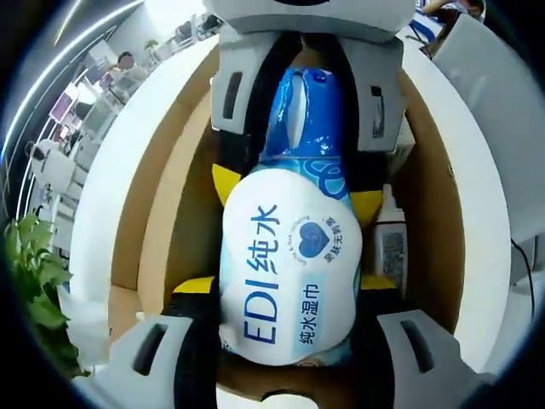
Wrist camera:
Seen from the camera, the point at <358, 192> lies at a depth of 9.2 cm.
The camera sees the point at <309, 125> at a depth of 12.9 cm.
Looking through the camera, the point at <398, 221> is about 11.6 cm away.
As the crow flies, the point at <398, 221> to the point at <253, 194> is 10.9 cm.
